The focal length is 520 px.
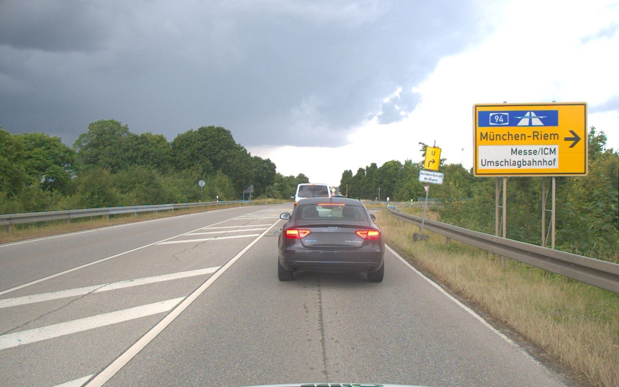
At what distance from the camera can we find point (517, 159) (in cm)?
1116

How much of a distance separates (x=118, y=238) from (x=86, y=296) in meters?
9.77

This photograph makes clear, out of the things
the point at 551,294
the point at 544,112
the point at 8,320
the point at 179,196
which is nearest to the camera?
the point at 8,320

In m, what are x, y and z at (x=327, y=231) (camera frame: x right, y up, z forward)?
(0.20, -0.60, 7.98)

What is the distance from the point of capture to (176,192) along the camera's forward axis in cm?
4184

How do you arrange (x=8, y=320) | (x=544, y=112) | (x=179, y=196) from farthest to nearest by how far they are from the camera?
1. (x=179, y=196)
2. (x=544, y=112)
3. (x=8, y=320)

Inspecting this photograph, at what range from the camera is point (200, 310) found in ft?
22.3

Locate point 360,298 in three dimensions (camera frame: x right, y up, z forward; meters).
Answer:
(0.66, -1.49, 7.55)

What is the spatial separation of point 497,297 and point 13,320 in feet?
19.8

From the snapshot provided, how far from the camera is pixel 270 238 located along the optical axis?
17626 millimetres

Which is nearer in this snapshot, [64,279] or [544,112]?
[64,279]

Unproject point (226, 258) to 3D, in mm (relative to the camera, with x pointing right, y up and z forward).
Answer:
(-2008, -1491, 11914)

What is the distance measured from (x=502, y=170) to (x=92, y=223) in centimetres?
1745

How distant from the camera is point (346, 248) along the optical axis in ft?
26.1

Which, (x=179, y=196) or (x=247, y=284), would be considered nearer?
(x=247, y=284)

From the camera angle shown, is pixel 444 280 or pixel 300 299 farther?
pixel 444 280

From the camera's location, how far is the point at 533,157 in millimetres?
11126

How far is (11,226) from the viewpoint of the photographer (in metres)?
16.2

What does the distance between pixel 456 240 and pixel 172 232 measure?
1072 centimetres

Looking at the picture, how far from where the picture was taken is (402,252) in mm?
13304

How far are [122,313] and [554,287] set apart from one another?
5.81m

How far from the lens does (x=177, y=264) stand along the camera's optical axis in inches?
428

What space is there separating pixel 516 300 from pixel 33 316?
601cm
